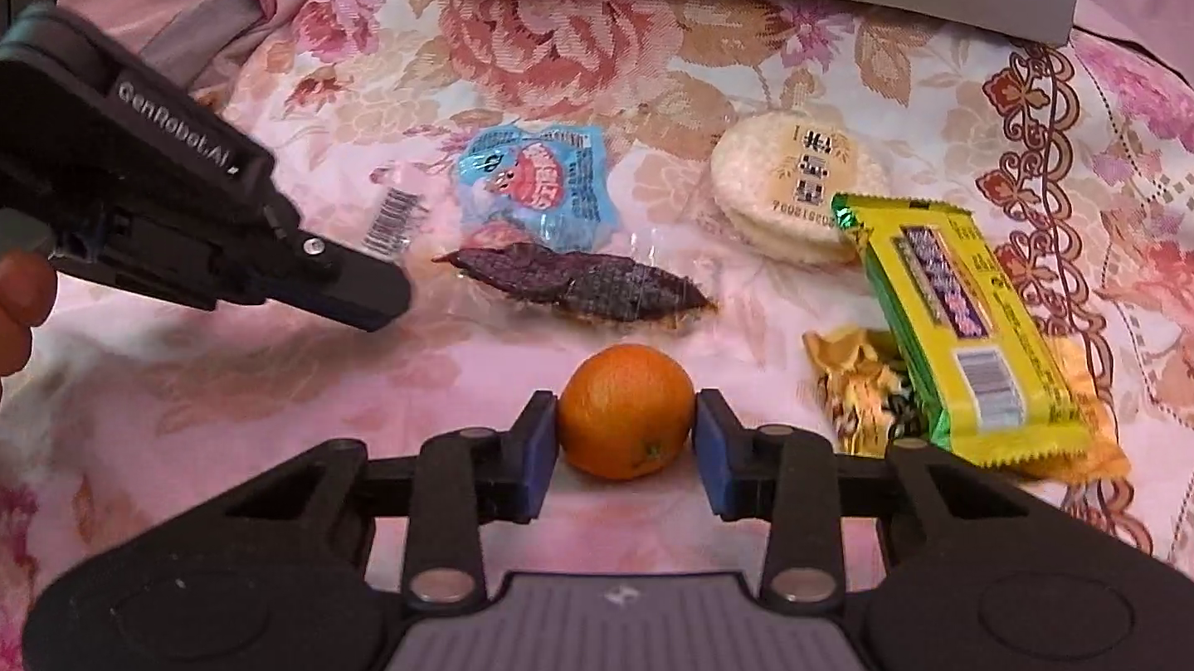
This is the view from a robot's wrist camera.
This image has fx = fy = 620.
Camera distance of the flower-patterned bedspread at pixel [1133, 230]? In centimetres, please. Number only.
21.2
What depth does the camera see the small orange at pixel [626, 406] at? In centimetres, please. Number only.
12.5
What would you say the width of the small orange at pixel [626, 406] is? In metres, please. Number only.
0.029
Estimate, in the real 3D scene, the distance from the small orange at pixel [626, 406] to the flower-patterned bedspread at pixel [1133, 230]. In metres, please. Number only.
0.255
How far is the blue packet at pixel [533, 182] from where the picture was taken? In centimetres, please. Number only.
23.7
